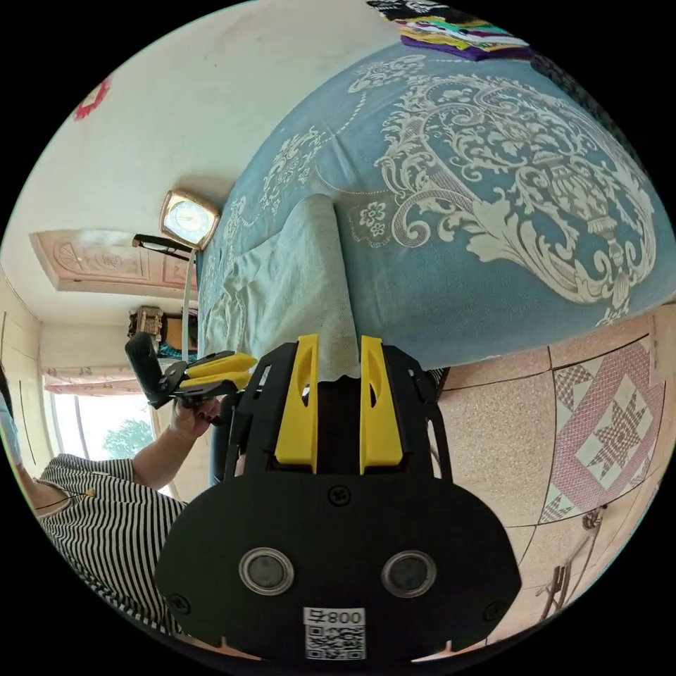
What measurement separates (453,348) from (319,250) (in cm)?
16.2

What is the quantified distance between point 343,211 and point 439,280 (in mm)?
158

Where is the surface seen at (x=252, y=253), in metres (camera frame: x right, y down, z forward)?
(-0.189, -0.200, 0.375)

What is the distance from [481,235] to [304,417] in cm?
16.9

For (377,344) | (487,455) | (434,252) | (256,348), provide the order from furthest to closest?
(487,455) → (256,348) → (434,252) → (377,344)

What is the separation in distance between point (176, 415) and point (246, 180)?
2.620 feet

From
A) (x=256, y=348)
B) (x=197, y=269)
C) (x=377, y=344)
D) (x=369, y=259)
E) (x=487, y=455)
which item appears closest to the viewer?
(x=377, y=344)

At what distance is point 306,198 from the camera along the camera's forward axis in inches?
8.39

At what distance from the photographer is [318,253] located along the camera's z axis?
0.194 m

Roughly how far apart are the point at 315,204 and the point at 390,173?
97 millimetres

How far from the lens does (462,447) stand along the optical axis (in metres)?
0.614

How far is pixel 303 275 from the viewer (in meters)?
0.212

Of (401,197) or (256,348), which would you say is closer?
(401,197)

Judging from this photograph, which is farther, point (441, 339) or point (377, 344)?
point (441, 339)

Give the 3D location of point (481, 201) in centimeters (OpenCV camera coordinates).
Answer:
(11.5, -11.6, 10.9)

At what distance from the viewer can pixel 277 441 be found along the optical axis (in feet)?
0.209

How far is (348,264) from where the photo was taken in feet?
0.663

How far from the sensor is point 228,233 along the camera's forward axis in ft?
2.000

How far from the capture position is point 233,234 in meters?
0.561

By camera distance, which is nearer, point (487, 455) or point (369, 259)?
point (369, 259)

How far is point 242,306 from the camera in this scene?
40.4 centimetres

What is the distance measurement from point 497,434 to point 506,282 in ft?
2.313

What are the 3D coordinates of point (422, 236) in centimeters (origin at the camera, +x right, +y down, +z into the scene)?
(7.2, -9.5, 14.8)
